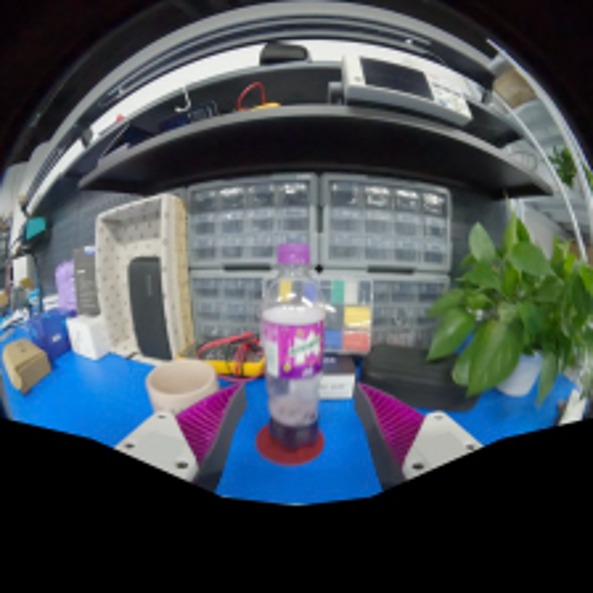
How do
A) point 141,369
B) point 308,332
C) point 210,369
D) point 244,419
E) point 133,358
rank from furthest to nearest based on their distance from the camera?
point 133,358
point 141,369
point 244,419
point 210,369
point 308,332

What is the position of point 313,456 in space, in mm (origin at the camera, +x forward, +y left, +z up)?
(228, -20, -193)

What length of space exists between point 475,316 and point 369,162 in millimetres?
419

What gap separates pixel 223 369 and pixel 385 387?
10.83 inches

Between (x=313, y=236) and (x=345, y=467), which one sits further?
(x=313, y=236)

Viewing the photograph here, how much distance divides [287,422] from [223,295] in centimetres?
31.3

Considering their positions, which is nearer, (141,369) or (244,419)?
(244,419)

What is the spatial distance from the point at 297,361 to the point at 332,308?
20.4cm

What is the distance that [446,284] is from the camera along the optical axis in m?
0.413

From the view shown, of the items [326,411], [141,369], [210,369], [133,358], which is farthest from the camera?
[133,358]

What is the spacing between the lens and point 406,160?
40.4 cm

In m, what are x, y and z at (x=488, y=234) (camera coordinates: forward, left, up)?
(0.515, -0.601, 0.193)

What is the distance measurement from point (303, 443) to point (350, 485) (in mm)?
79

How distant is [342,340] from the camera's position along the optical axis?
1.282 ft

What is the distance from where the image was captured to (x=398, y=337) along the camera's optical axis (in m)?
0.451

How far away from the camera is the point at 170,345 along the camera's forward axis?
412mm

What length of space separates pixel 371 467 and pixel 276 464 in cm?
11.2

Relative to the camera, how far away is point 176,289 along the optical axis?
1.330 ft

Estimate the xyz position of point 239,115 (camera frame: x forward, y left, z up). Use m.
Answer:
(0.259, 0.086, 0.271)

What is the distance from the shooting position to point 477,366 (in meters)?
0.213

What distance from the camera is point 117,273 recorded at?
459mm

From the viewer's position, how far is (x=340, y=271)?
42.9 cm

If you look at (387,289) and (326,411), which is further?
(387,289)
